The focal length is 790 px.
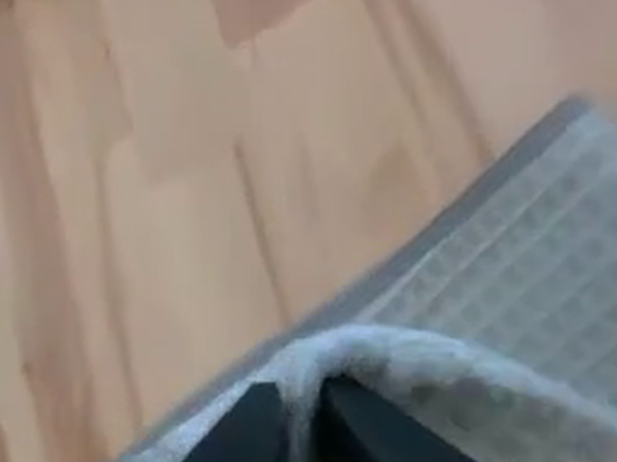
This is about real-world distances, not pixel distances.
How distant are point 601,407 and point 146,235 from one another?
0.15 metres

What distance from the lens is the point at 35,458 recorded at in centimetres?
27.0

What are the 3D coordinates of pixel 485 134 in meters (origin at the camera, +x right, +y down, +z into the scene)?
(0.047, -0.026, 0.219)

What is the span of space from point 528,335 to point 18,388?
0.602 feet

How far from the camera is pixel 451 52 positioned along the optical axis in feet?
0.75

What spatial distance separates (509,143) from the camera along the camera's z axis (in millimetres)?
215

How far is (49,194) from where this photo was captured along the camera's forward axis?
11.47 inches

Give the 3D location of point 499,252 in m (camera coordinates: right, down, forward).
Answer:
(0.049, 0.006, 0.210)

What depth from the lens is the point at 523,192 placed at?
0.21 metres

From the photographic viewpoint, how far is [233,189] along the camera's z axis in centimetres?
25.3

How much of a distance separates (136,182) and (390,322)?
10.7cm

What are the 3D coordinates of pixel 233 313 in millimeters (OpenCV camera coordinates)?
(-24, 26, 244)

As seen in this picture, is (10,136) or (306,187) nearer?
(306,187)

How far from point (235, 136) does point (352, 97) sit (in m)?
0.04

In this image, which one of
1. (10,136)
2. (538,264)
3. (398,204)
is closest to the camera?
(538,264)

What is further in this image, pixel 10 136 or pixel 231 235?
pixel 10 136

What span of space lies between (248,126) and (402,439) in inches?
7.13

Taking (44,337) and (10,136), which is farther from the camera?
(10,136)

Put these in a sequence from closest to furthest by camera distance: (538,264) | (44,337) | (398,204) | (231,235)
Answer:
(538,264)
(398,204)
(231,235)
(44,337)

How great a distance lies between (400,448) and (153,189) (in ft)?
0.66

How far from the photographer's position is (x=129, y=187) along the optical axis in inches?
10.74

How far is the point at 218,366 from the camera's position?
0.24 meters

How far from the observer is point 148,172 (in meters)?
0.27
